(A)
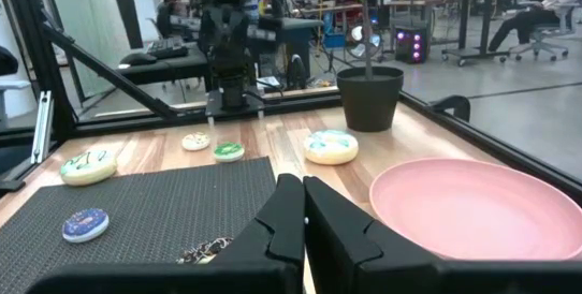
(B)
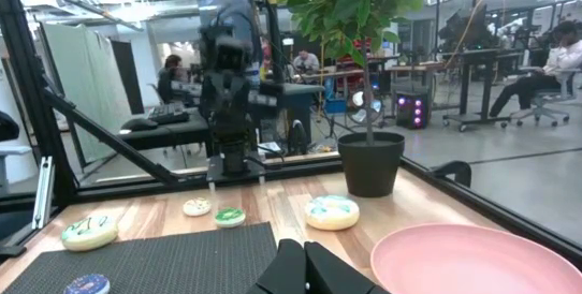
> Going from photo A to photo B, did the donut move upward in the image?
No.
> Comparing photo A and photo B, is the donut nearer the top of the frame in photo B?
No.
